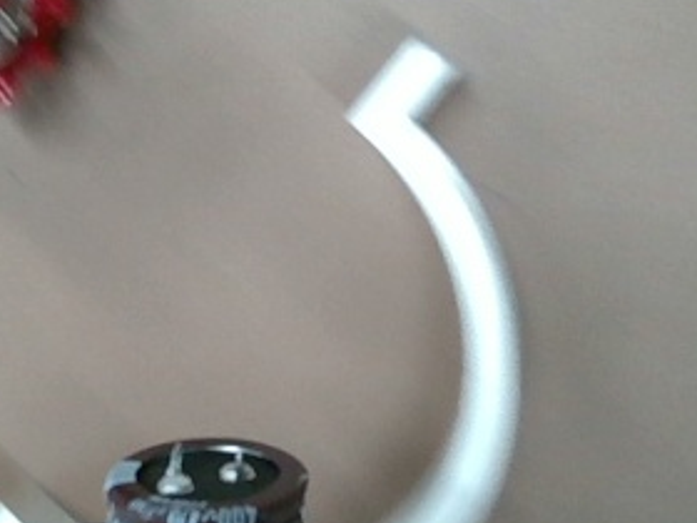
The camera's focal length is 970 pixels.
<question>From where this photo was taken, how far away is the surface at column 416, row 486? Use centimetres. Round it. Number only.</question>
<answer>27</answer>
<question>distance from camera to the surface at column 294, row 339? Use centimetres. Round it. Number only.</question>
<answer>27</answer>
<question>I'm trying to tell which is farther from the camera, the surface at column 349, row 220 or the surface at column 168, row 469.</question>
<answer>surface at column 349, row 220</answer>
<question>what depth is the surface at column 140, row 312 at
Use centimetres. Round it. Number only.</question>
<answer>28</answer>
<question>Depth estimate for the surface at column 115, row 205, please. Use centimetres. Round it. Number only.</question>
<answer>27</answer>
<question>Could you tell me how far apart the surface at column 349, row 220 and the surface at column 294, row 339 really are? Use centimetres. Round it. Number only.</question>
<answer>4</answer>
